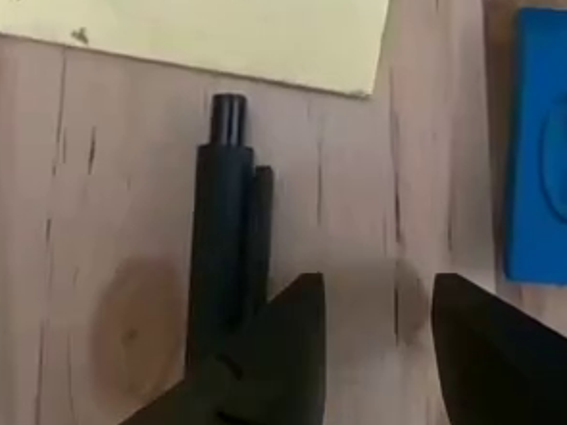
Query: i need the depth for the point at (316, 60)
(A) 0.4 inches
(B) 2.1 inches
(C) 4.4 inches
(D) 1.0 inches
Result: C
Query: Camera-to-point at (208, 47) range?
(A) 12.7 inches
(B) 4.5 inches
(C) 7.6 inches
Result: B
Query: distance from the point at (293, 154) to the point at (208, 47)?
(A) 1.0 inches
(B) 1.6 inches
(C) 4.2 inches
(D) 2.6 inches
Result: A
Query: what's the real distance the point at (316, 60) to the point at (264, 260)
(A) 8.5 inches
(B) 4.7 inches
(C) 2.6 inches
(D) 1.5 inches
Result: D
